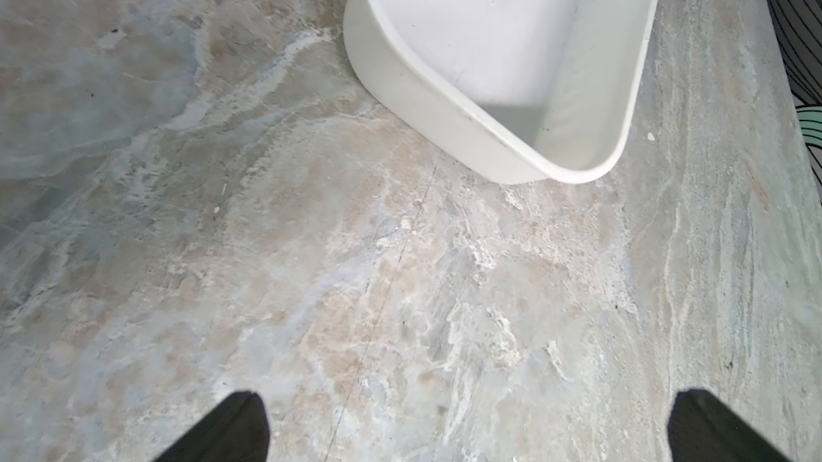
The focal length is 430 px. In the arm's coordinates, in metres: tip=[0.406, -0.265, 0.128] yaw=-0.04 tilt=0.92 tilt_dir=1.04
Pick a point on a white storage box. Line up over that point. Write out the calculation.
White storage box: at (499, 10)
Going straight down, the gripper lands at: (330, 364)
Offset right in the picture ≈ 0.096 m
Offset up in the picture ≈ 0.208 m
Picture right, in the arm's axes = (cos(yaw), sin(yaw)) = (cos(-0.04), sin(-0.04)) = (0.999, -0.040)
Picture up, in the arm's axes = (-sin(yaw), cos(yaw)) = (0.040, 0.999)
Move = offset right × picture right + offset up × picture up = 0.096 × (0.999, -0.040) + 0.208 × (0.040, 0.999) = (0.104, 0.204) m
Target = tip + move = (0.406, -0.265) + (0.104, 0.204) = (0.510, -0.061) m
Distance to move = √(0.104² + 0.204²) = 0.229 m
Already lined up (within 0.02 m)? 0.229 ≥ 0.02, so no
